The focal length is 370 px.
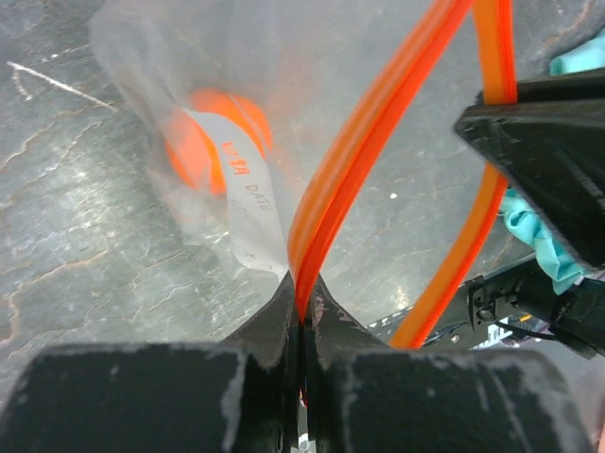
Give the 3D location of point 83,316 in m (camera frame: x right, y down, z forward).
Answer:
(-0.195, 0.079, 0.317)

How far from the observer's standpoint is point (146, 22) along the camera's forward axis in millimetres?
271

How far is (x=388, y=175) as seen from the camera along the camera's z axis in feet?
1.284

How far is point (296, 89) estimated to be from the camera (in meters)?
0.328

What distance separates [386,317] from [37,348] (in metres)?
0.355

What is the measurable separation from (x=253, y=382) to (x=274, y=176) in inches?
12.30

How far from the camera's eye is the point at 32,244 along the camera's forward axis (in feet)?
0.938

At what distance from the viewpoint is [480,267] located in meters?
0.491

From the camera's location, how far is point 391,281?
0.437 metres

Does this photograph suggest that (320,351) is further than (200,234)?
No

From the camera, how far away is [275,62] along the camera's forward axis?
314mm

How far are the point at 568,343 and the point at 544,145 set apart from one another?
40.9cm

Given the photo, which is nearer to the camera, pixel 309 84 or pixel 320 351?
pixel 320 351

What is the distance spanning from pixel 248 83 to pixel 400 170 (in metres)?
0.182

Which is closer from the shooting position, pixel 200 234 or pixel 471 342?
pixel 200 234

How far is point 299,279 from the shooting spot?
0.123 m

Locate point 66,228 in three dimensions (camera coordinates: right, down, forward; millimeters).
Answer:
(-193, 2, 292)
